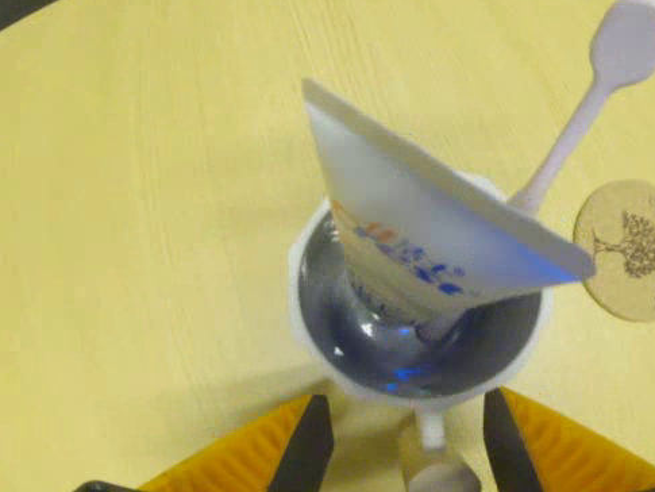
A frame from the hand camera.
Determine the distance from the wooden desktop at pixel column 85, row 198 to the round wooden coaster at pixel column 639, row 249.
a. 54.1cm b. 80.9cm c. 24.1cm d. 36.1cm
d.
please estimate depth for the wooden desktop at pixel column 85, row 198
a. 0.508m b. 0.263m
b.
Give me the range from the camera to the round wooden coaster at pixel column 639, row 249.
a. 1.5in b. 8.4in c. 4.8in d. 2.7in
b.
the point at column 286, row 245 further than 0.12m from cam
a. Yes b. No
a.
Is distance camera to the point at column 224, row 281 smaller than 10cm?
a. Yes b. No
b.
